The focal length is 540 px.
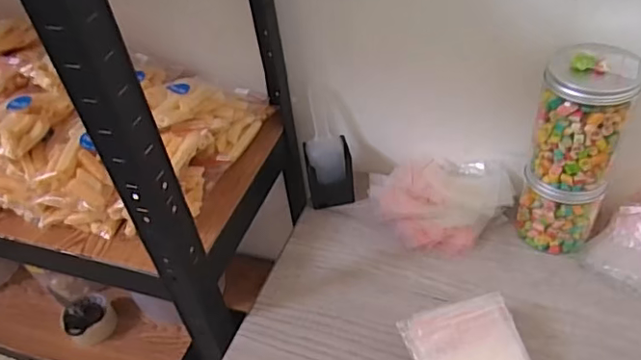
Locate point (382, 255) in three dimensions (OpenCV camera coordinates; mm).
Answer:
(81, 99, 708)

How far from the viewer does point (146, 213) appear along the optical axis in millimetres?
520

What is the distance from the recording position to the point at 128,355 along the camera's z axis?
959mm

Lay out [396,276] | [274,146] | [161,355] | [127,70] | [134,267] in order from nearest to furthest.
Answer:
[127,70]
[134,267]
[396,276]
[274,146]
[161,355]

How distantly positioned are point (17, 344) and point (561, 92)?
42.00 inches

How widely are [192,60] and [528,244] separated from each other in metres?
0.58

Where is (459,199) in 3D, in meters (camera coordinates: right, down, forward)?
(0.178, 0.026, 0.695)

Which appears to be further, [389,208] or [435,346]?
[389,208]

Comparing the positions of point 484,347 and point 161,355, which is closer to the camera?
point 484,347

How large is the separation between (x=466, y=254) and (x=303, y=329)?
229 millimetres

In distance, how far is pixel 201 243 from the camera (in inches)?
23.60

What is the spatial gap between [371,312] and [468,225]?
0.547ft

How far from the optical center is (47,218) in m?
0.66

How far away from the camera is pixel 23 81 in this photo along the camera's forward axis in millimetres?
721

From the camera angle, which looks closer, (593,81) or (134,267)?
(593,81)

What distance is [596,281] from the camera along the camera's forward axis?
621 millimetres

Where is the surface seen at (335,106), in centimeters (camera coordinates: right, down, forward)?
(2.1, -10.1, 75.8)

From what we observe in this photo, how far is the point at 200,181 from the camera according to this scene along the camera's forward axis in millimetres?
681

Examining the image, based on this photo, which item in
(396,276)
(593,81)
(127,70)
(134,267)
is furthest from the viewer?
(396,276)

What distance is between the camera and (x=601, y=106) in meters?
0.54

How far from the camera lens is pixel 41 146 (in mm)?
668

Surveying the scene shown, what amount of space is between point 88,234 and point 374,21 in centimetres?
44.4

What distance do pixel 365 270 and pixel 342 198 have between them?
13.0 cm
